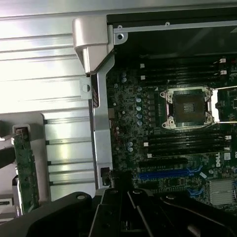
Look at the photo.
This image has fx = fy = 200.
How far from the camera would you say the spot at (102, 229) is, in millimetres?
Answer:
71 mm
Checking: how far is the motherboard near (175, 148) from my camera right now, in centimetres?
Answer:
36 cm
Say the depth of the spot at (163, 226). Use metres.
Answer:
0.07 m
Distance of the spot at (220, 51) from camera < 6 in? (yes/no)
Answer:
No
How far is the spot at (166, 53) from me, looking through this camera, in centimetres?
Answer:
33 cm
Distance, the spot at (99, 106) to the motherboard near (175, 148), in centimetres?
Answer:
20 cm
